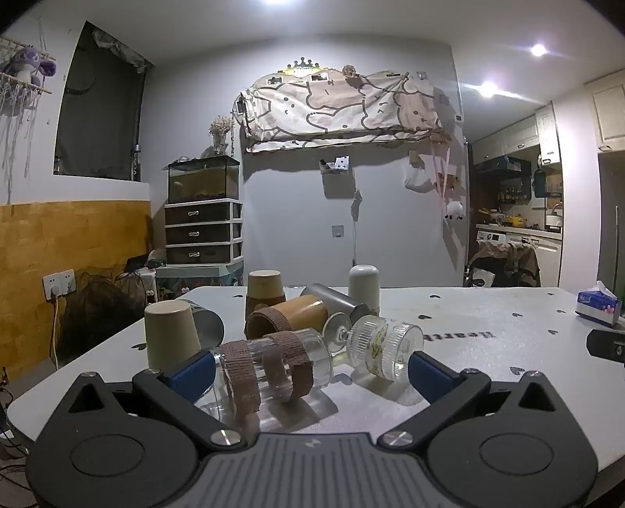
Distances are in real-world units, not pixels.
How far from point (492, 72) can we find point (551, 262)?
1511 mm

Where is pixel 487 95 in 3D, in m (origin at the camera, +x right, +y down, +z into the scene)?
(1.416, -1.527, 1.650)

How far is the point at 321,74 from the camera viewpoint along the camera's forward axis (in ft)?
3.960

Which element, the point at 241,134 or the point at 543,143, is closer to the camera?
the point at 241,134

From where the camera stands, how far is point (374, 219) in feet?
4.507

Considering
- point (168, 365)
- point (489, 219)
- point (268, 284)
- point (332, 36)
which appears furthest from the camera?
point (489, 219)

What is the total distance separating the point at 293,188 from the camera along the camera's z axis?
4.495 ft

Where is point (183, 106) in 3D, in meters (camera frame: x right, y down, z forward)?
(-0.725, -1.010, 1.300)

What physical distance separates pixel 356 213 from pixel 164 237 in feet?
3.465

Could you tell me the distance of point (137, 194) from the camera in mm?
1319

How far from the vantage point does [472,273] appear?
4.527 ft

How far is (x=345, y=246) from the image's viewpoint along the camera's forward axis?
1416mm

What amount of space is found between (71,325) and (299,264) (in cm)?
107.5

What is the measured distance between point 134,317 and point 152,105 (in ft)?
4.210

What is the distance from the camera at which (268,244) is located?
1.445 metres

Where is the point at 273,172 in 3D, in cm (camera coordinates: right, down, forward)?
(-19.1, -55.5, 136.0)

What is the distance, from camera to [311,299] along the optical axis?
18.77 inches

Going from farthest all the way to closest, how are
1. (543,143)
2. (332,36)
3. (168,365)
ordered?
(543,143), (332,36), (168,365)

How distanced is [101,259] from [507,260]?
6.560 ft

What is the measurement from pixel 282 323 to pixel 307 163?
3.741 feet

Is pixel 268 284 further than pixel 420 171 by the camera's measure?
No

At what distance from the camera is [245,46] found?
1.194 metres
